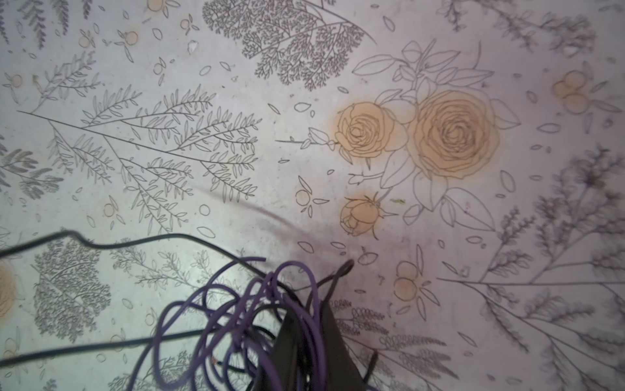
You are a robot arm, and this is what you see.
Operator: How far is the spot at pixel 128,149 from me, looking through this camera? (in millimetres) Roughly is fine.
Robot: ~130 millimeters
Operator: Let me know the depth of the spot at pixel 430,335. (in millimetres) Roughly is fine.
Robot: ~102 millimeters
Operator: Camera distance of the spot at pixel 74,281? (in millimetres) Roughly is fine.
Robot: ~133 millimeters
Operator: Distance from the spot at pixel 512,366 to the spot at pixel 74,281? (in millimetres) Roughly is fine.
Robot: ~237 millimeters
Operator: How far does the camera sit from the spot at pixel 512,366? (in millimetres) Roughly is fine.
Robot: ~97 millimeters
Operator: In this picture, how far from the camera is the spot at pixel 325,193? (in millimetres) Roughly is fine.
Robot: ~112 millimeters
